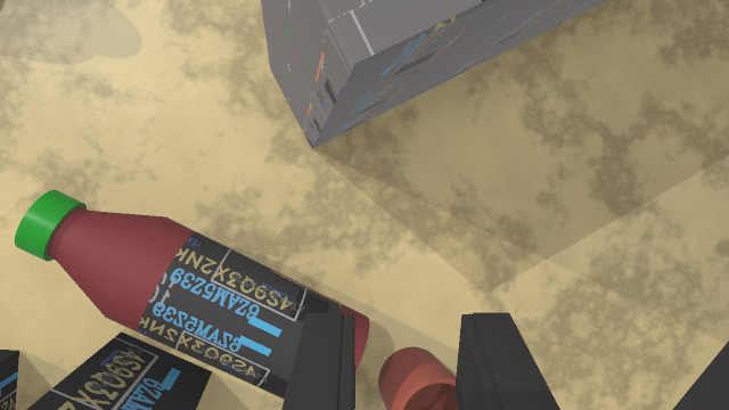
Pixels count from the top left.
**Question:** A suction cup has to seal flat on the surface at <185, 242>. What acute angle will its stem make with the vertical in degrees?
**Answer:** Approx. 59°

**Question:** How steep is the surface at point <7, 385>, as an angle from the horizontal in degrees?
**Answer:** Approx. 90°

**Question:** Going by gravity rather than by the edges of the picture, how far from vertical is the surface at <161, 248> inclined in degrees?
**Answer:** Approx. 52°

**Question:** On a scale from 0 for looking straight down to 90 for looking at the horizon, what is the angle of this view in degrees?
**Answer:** Approx. 9°

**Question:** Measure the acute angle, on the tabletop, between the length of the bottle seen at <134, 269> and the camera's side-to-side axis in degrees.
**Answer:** Approx. 28°

